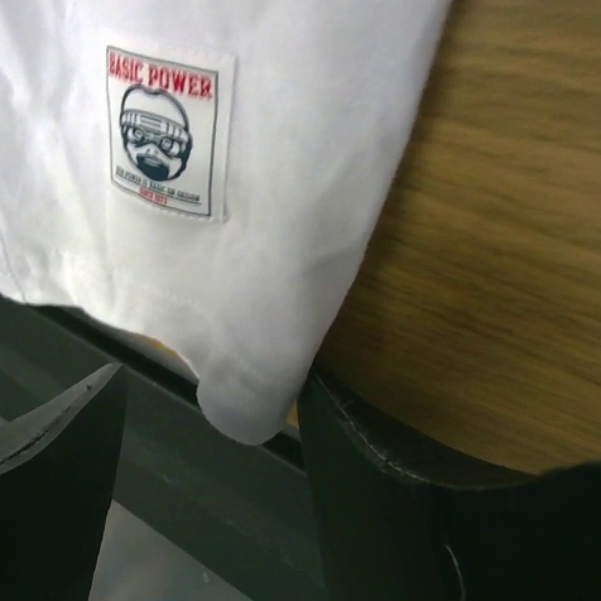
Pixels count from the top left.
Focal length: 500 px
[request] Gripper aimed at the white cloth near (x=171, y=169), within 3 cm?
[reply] No
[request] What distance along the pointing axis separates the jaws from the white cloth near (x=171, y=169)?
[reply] 2.4 cm
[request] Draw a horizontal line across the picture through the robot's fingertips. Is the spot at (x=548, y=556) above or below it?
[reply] Below
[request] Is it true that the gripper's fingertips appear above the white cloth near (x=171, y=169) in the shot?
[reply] No
